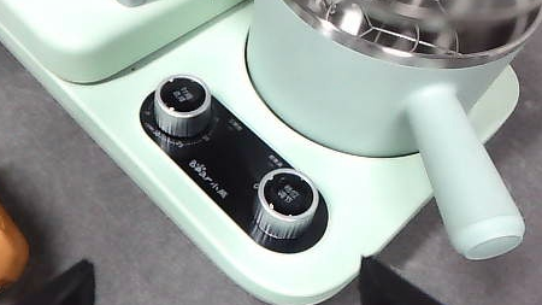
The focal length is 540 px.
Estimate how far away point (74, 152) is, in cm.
37.6
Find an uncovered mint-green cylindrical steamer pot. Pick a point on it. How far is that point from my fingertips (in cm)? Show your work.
Where the fingertips would meet: pixel (230, 277), depth ≈ 12.3 cm
Uncovered mint-green cylindrical steamer pot: pixel (359, 66), depth ≈ 27.3 cm
Ahead = object depth − fingertip depth = 27.3 − 12.3 = 15.0 cm
Right of the fingertips ≈ 6.6 cm
Down from the fingertips ≈ -7.0 cm
Straight-line distance = √(ahead² + right² + down²) = √(15.0² + 6.6² + (-7.0)²) = 17.8 cm
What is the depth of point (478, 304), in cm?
34.4
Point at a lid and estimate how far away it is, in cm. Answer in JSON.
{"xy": [405, 15], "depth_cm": 26.3}
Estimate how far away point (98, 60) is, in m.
0.327
